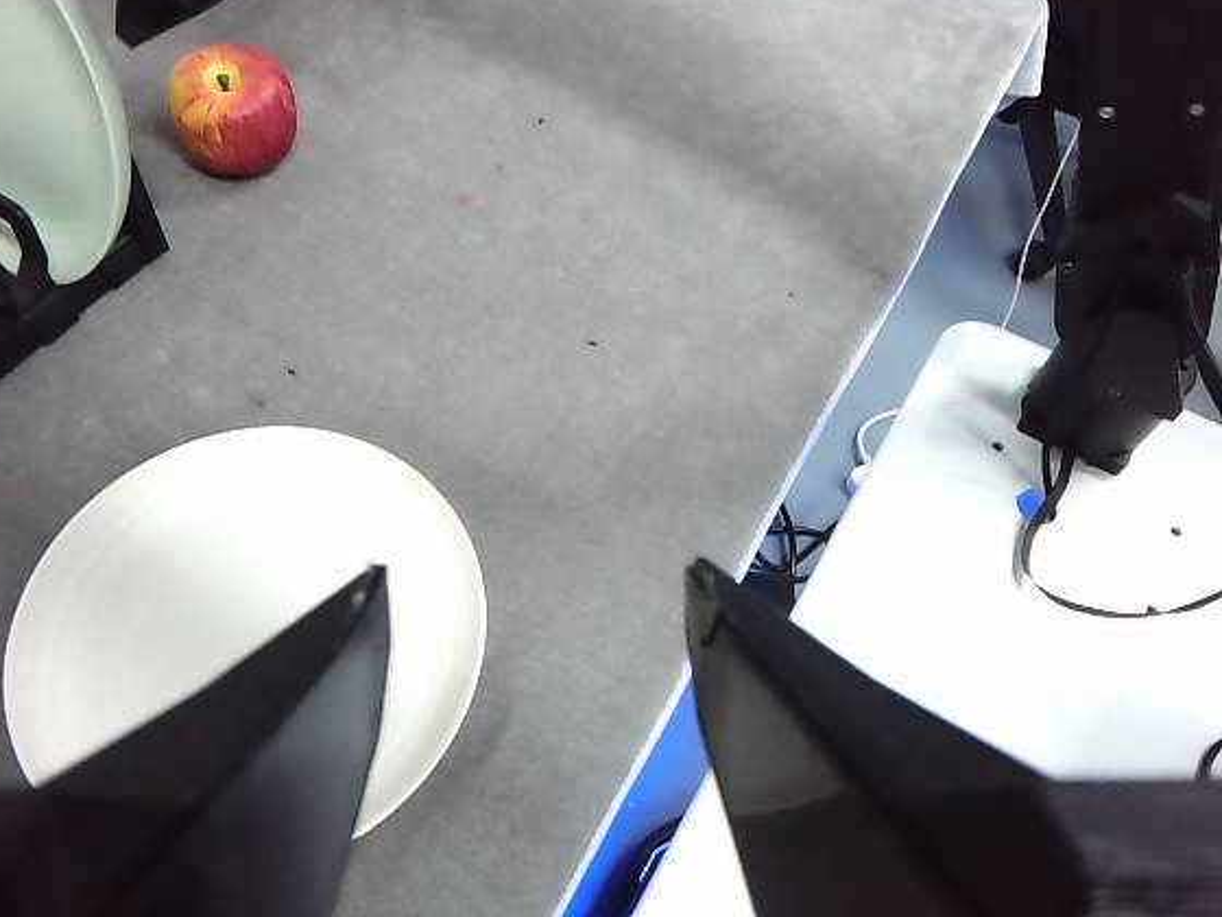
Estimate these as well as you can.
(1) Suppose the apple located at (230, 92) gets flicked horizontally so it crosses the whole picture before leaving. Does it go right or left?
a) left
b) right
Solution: b) right
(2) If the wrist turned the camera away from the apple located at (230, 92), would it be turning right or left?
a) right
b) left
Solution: a) right
